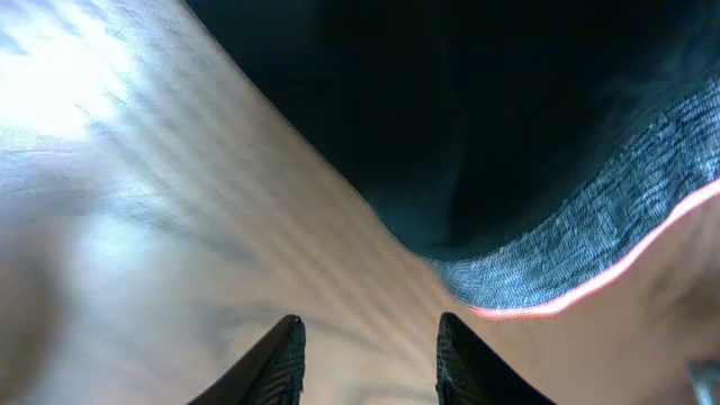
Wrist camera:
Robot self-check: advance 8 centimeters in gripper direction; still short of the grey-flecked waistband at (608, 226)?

No.

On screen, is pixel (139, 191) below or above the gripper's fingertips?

Above.

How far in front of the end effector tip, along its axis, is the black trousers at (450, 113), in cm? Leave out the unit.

5.5

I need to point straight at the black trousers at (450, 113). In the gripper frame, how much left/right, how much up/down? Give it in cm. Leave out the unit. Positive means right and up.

3.1, 4.5

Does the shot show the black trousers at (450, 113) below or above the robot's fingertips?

Above.

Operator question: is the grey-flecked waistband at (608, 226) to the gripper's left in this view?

No.

